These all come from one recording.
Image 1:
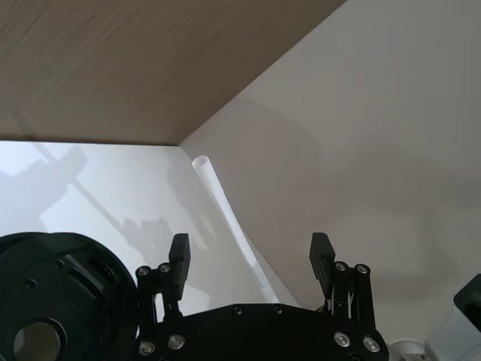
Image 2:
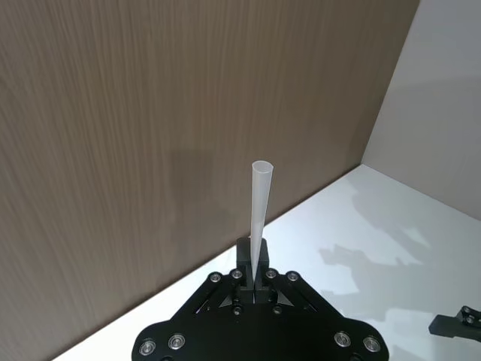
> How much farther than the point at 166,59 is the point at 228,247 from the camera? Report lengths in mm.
Approx. 243 mm
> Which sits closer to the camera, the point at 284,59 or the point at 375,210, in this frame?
The point at 284,59
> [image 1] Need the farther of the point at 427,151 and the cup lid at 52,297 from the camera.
The point at 427,151
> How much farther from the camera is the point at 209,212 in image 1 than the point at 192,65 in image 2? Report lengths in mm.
362 mm
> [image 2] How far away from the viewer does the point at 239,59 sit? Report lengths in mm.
Approx. 313 mm
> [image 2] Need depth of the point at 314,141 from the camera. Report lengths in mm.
Approx. 527 mm
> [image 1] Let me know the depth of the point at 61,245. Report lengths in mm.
Approx. 145 mm
